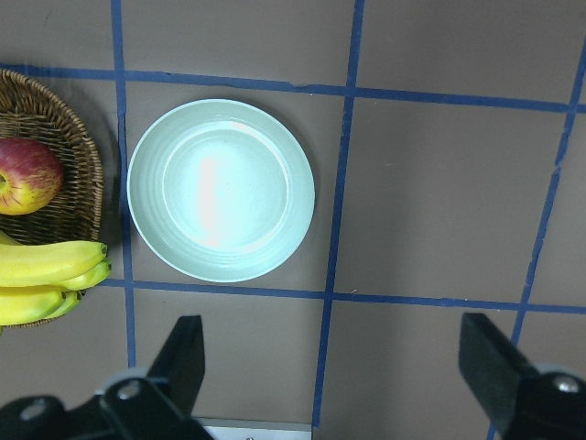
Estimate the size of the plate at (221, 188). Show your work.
True size ≈ 19.6 cm
Opposite edges: (127, 190), (313, 190)
Size in pixels = 313 − 127 = 186 px
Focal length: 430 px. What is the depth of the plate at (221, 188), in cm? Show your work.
Distance from the camera = focal length × true size ÷ size in pixels = 430 × 19.6 ÷ 186 = 45.3 cm
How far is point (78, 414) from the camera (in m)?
0.099
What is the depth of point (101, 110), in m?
0.450
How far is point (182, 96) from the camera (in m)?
0.447
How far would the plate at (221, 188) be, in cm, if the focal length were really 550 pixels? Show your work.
Distance from the camera = focal length × true size ÷ size in pixels = 550 × 19.6 ÷ 186 = 58.0 cm
